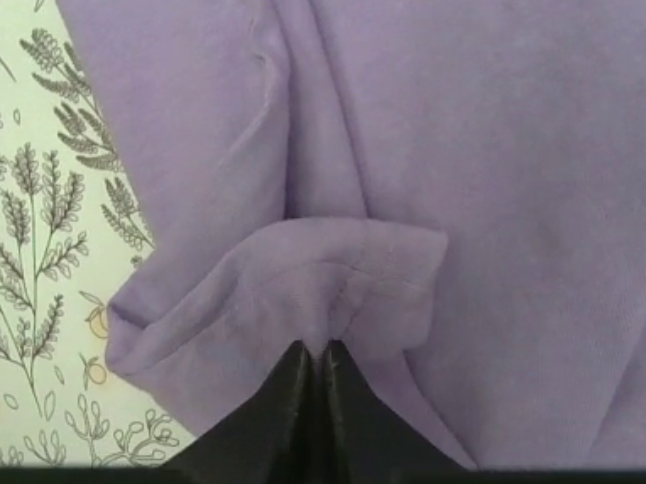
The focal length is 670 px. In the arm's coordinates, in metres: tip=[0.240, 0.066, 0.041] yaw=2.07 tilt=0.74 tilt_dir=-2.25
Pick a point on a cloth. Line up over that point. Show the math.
Cloth: pixel (503, 122)
Spot straight below the gripper: (354, 320)
Offset right in the image ≈ 0.037 m
Offset up in the image ≈ 0.051 m
Image right, in the arm's axes = (cos(yaw), sin(yaw)) = (cos(2.07), sin(2.07)) = (-0.479, 0.878)
Image up, in the arm's axes = (-sin(yaw), cos(yaw)) = (-0.878, -0.479)
Move = offset right * image right + offset up * image up = 0.037 * (-0.479, 0.878) + 0.051 * (-0.878, -0.479) = (-0.063, 0.008) m
Target = tip + move = (0.240, 0.066) + (-0.063, 0.008) = (0.177, 0.074) m
Length of the move = sqrt((-0.063)^2 + 0.008^2) = 0.064 m
Lined up to begin with (within 0.02 m)? 0.064 >= 0.02, so no
